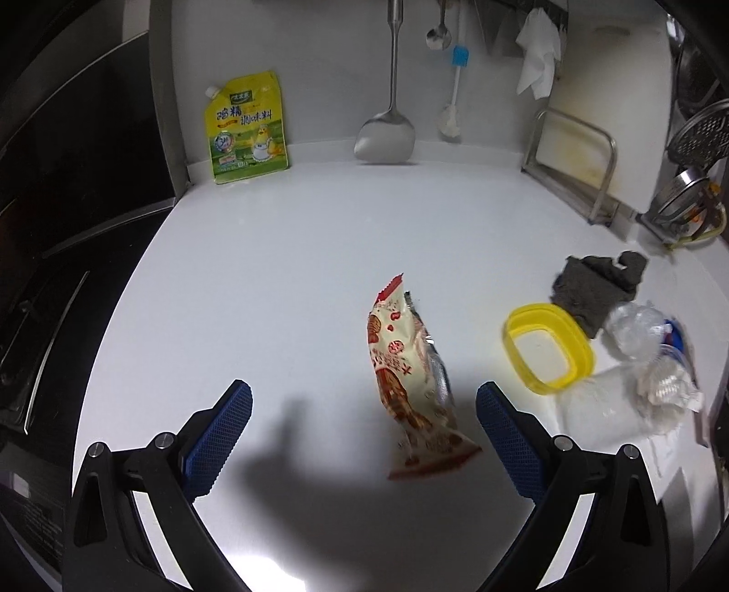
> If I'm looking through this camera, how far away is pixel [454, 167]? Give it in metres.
Roughly 0.456 metres.
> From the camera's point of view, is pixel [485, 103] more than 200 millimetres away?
yep
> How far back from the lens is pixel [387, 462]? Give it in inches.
Looks like 5.2 inches.
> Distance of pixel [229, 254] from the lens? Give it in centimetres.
I'd estimate 25.1 centimetres.
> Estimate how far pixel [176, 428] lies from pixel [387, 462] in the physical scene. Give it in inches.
Roughly 5.1 inches.
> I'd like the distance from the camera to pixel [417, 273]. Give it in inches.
Approximately 9.3 inches.
